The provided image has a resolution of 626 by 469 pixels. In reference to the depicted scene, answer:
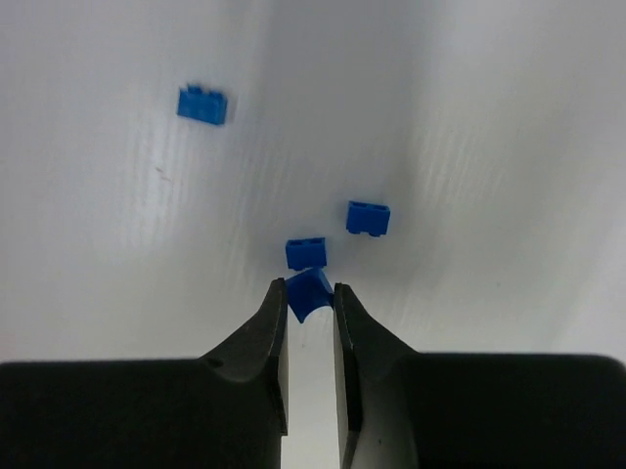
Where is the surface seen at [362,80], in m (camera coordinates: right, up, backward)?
(0.015, 0.056, -0.136)

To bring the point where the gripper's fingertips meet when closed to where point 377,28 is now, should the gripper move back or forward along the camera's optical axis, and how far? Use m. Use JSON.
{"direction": "back", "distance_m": 0.018}

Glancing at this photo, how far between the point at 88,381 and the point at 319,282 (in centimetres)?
11.2

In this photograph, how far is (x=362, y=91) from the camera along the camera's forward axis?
13.7cm

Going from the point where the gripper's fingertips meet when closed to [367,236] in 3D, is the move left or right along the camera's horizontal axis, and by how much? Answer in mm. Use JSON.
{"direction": "right", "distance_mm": 22}

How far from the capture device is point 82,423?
1.20 inches

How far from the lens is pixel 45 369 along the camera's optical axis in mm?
34

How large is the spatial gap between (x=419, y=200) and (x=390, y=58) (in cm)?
5.3

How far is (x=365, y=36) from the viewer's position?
13.1cm

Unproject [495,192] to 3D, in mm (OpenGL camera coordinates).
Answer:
(67, 18, -147)

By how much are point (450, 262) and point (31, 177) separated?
6.83 inches

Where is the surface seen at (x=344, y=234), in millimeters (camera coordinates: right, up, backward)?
(10, 2, -156)

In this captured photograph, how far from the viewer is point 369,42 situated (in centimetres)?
13.2

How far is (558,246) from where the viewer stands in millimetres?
153

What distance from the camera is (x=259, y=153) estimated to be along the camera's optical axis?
0.481 ft

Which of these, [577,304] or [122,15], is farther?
[577,304]

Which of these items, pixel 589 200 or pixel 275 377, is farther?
pixel 589 200

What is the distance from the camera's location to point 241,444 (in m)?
0.053

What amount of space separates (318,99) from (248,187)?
0.042 m

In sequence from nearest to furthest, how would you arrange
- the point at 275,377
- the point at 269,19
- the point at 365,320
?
1. the point at 275,377
2. the point at 365,320
3. the point at 269,19

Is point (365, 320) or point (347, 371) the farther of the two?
point (365, 320)

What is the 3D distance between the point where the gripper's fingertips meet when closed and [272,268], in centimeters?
2.4

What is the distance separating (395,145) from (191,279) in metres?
0.102

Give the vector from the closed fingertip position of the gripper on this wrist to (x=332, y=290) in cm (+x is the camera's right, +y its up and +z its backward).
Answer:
(0.7, 0.2, 0.0)

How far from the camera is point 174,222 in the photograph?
15.7 centimetres

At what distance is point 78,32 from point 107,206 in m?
0.064

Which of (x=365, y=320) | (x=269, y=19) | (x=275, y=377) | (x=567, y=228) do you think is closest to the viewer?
(x=275, y=377)
